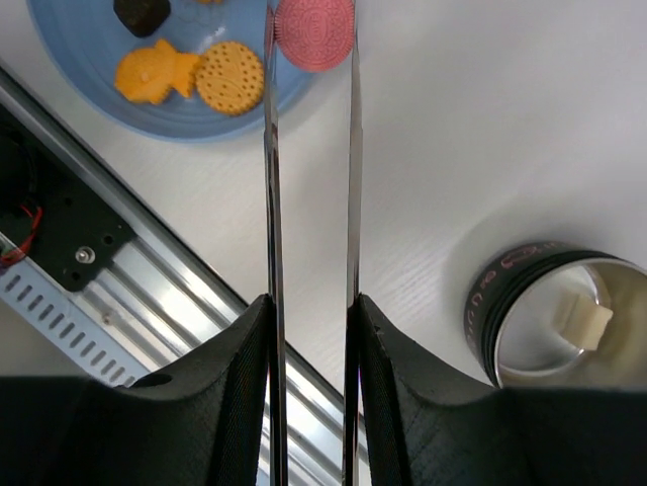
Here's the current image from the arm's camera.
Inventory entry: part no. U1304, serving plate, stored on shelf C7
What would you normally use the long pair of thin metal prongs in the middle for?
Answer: Gripping
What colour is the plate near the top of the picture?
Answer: Blue
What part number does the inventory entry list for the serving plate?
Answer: The serving plate's part number is U1304.
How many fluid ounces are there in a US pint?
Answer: 16 fluid ounces
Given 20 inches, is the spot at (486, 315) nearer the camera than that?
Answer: Yes.
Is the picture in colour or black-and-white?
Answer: Colour
